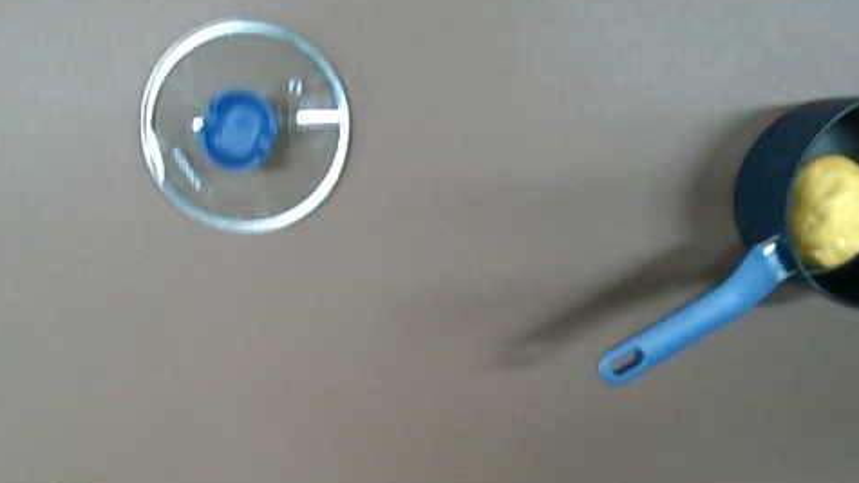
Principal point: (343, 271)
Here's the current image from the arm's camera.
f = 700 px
- how far is the potato from the camera along each axis (x forward, y left, z up)? give three numbers in meters.
= [0.555, -0.391, 0.047]
- Give the position of the lid in the camera frame (x forward, y left, z up), in meters.
= [0.596, 0.049, 0.083]
